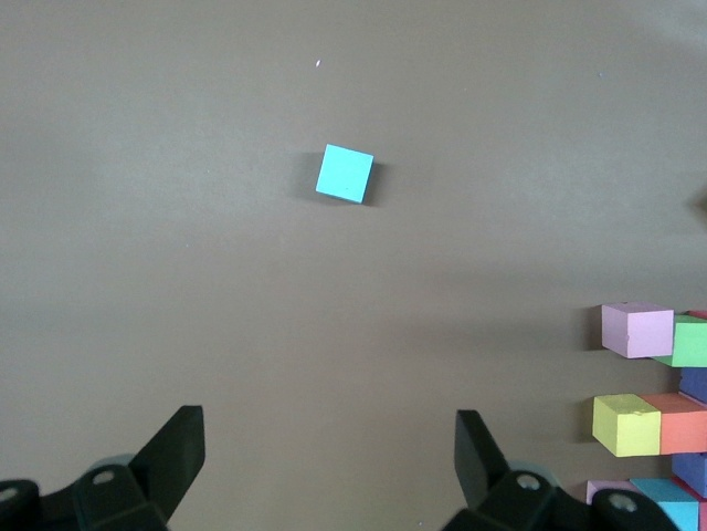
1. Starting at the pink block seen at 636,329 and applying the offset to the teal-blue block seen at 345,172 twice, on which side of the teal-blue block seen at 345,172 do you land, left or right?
Left
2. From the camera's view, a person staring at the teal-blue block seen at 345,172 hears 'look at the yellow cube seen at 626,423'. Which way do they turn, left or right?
Right
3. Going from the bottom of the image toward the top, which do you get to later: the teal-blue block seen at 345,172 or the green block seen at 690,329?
The teal-blue block
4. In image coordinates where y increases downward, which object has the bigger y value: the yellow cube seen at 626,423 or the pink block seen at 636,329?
The yellow cube
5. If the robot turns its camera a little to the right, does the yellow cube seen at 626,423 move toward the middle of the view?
Yes
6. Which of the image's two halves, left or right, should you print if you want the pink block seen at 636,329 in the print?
Right
